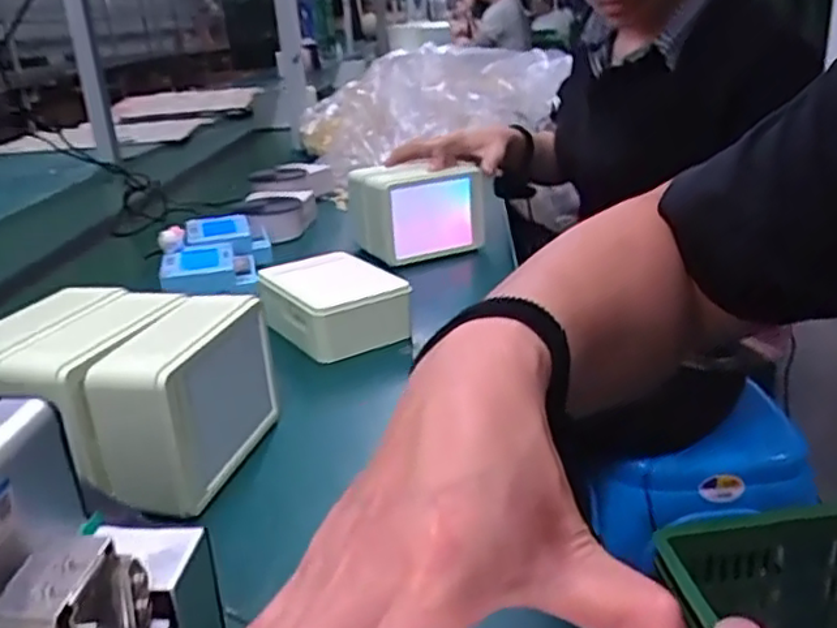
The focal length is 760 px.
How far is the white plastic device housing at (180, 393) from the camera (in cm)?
51.4
